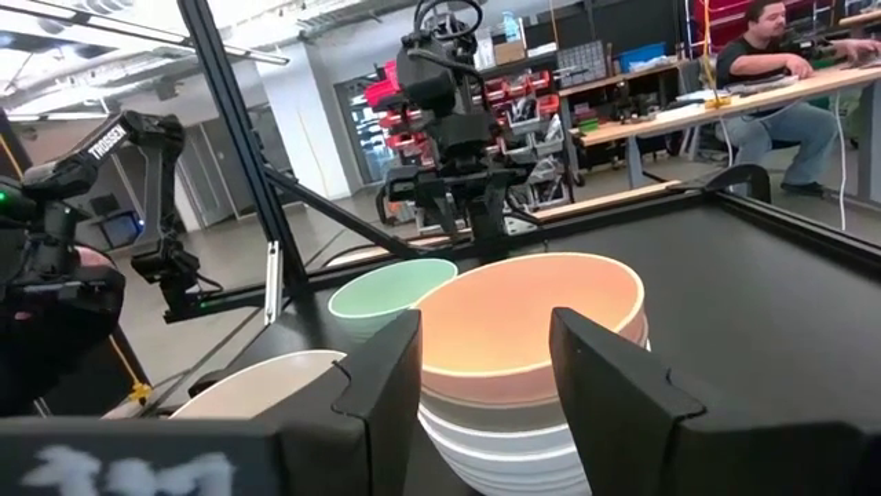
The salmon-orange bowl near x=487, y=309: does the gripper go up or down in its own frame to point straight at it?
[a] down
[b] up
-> a
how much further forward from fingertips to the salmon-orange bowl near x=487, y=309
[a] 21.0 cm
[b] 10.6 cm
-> a
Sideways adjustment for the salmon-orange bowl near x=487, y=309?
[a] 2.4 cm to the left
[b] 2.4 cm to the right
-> b
